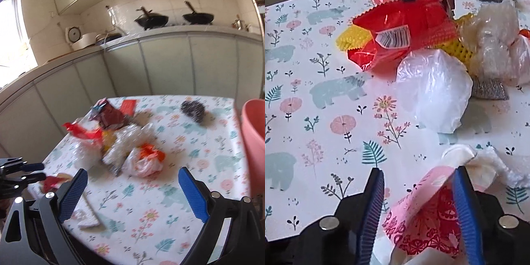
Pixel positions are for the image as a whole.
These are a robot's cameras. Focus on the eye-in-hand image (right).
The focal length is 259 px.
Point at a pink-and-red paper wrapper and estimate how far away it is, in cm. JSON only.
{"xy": [421, 215], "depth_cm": 13.8}
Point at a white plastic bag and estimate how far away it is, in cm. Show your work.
Pixel: (434, 89)
Edges: (398, 68), (466, 107)
Size in the image = sqrt((466 - 398)^2 + (107 - 68)^2) = 78 px
True size: about 5.9 cm
Distance = focal length * true size / size in the image = 259 * 5.9 / 78 = 19.6 cm
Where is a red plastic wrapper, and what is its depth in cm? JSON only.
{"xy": [405, 27], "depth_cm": 17.8}
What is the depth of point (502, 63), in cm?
23.3
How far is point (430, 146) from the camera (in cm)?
20.8
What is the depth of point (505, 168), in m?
0.170
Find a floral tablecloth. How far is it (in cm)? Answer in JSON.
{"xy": [304, 119], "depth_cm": 22.1}
